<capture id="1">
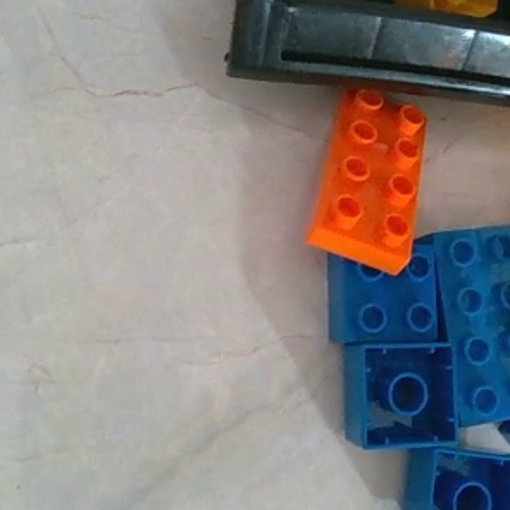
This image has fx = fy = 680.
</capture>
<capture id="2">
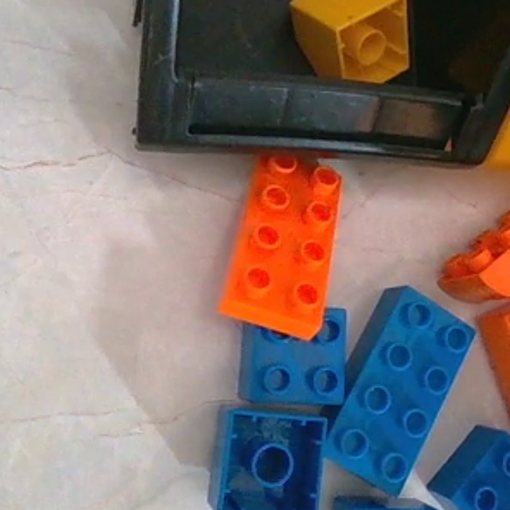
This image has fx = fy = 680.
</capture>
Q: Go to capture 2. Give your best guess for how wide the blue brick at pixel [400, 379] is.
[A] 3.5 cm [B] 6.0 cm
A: A
